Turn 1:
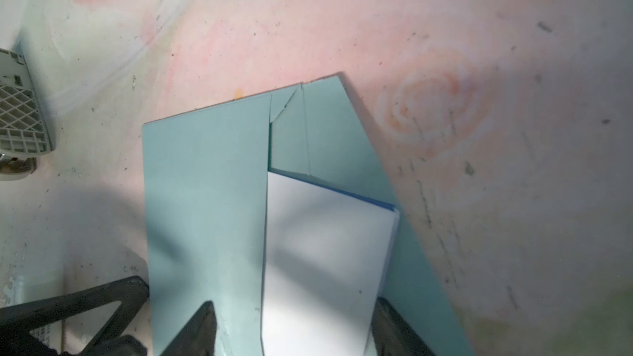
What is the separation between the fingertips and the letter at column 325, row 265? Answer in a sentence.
The fingertips are 0.025 m from the letter at column 325, row 265.
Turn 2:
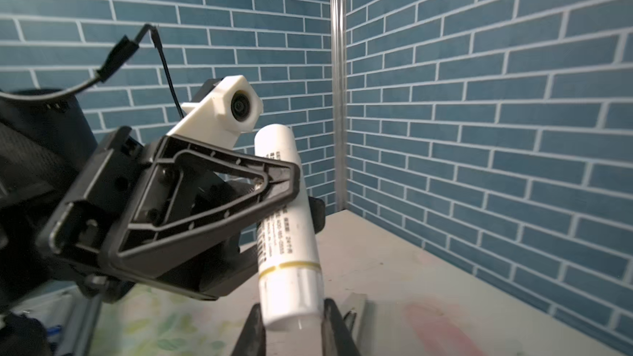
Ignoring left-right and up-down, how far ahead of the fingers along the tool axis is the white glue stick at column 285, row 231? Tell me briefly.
0.016 m in the pointing direction.
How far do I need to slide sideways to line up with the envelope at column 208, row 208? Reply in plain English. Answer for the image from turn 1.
For the envelope at column 208, row 208: 0.045 m to the left.
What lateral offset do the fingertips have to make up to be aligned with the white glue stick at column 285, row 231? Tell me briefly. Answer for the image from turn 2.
0.001 m to the left, approximately.
